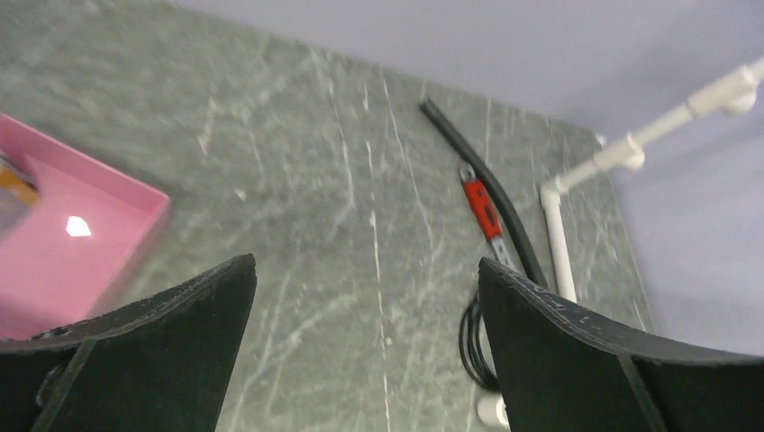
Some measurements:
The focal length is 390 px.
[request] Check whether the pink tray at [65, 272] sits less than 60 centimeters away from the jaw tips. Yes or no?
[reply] Yes.
